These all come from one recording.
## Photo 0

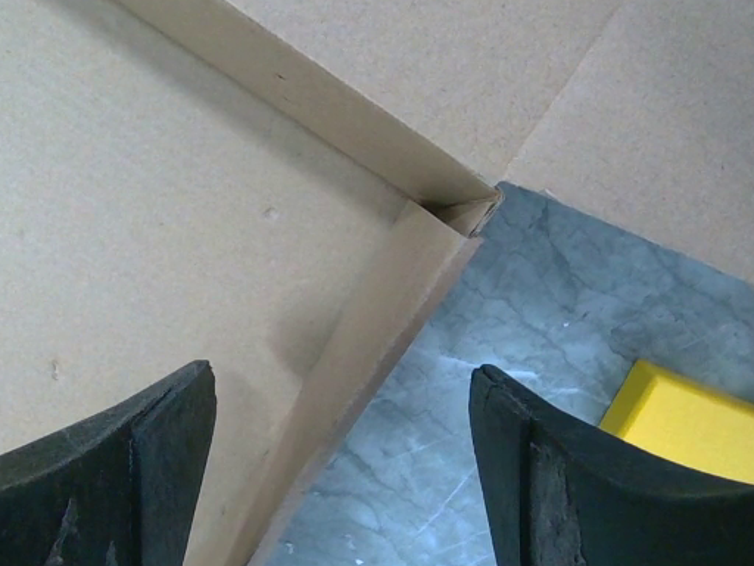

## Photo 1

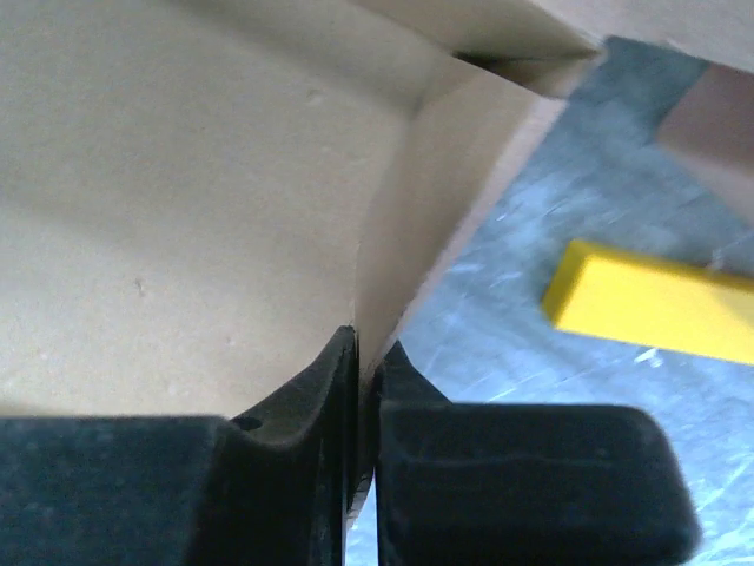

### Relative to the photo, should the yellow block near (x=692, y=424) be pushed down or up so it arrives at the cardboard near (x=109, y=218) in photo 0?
up

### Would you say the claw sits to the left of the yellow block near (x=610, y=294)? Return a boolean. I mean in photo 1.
true

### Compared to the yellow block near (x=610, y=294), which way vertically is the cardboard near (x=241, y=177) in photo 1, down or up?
up

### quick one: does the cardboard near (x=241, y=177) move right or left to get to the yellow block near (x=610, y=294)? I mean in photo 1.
right

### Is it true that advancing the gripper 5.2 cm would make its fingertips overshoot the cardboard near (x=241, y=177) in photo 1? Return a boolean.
true

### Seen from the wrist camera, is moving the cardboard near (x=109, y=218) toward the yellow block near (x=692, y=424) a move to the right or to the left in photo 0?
right

